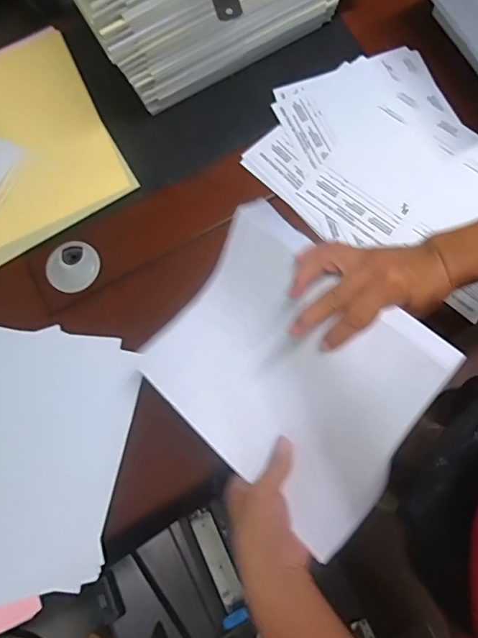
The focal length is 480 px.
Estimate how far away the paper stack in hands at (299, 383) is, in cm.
48.1
